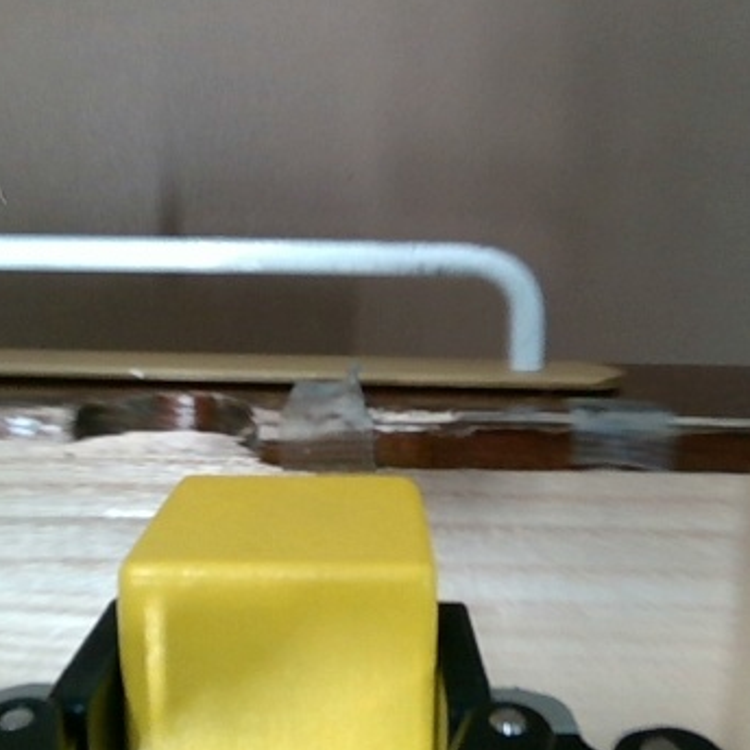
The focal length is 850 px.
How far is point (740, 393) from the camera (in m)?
0.21
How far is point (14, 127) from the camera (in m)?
0.36
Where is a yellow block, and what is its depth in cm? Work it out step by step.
Pixel: (277, 663)
Endpoints: (121, 666), (437, 666)
Apparent size = 437 - 121 = 316 px
Actual size ≈ 5.0 cm
Distance from the camera = focal length · actual size / apparent size = 850 · 5.0 / 316 = 13.4 cm
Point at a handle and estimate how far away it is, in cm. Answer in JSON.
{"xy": [212, 260], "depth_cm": 21.0}
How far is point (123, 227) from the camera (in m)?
0.36
